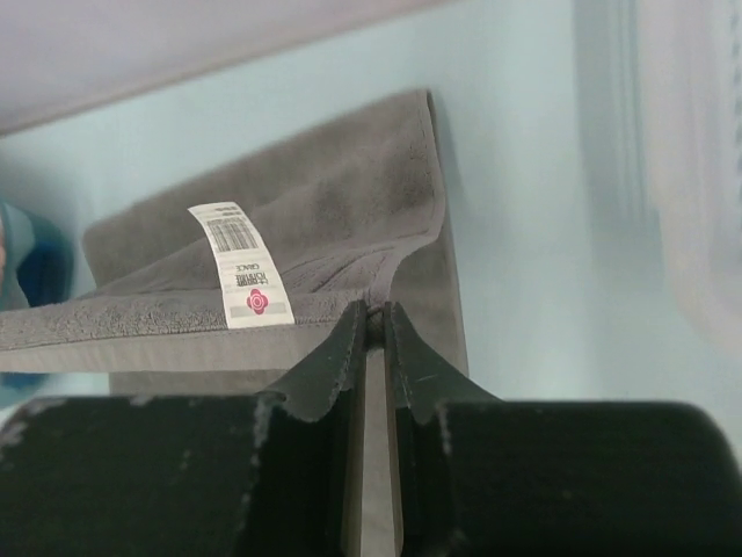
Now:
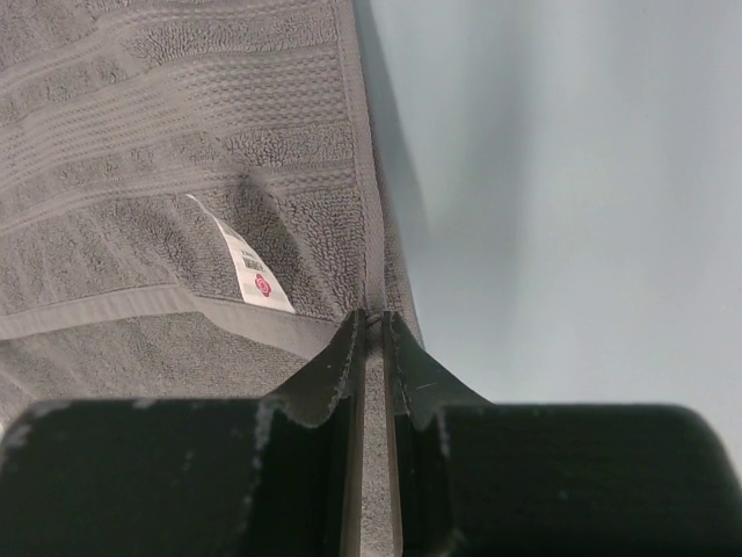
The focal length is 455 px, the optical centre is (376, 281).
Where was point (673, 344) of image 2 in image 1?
out of view
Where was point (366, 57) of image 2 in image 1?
hidden
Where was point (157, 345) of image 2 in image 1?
out of view
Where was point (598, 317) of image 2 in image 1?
out of view
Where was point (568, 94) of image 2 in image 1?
hidden
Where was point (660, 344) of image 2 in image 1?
out of view
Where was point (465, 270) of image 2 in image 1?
out of view
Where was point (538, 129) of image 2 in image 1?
hidden
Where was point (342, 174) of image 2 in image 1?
hidden
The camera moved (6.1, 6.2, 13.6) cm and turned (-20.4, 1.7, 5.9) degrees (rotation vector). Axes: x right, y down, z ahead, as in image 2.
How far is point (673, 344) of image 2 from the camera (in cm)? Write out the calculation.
Same point in image 1: out of view, so can't triangulate
Depth ≈ 15.1 cm
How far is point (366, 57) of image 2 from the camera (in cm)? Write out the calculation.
Same point in image 1: hidden, so can't triangulate
Depth ≈ 16.3 cm
